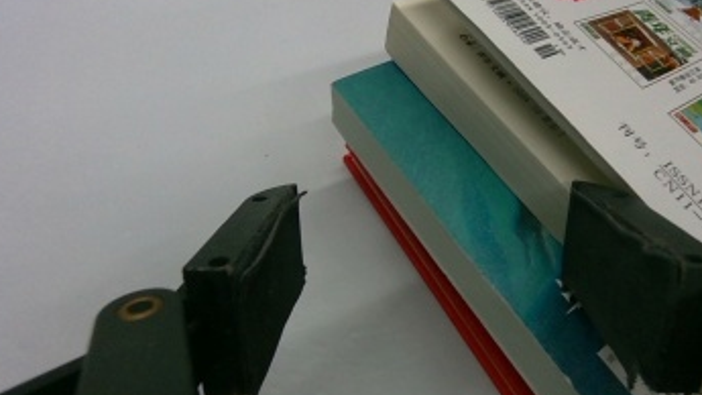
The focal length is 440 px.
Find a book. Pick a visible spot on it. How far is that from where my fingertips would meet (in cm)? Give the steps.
Where the fingertips would meet: pixel (438, 210), depth: about 11.4 cm
Book: pixel (491, 247), depth: about 10.7 cm
Ahead = object depth - fingertip depth = 10.7 - 11.4 = -0.7 cm
Right of the fingertips: about 1.2 cm
Down from the fingertips: about 0.9 cm
Distance = sqrt(ahead^2 + right^2 + down^2) = sqrt((-0.7)^2 + 1.2^2 + 0.9^2) = 1.7 cm
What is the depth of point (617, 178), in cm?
8.7
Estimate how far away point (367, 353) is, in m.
0.133
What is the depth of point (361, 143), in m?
0.132
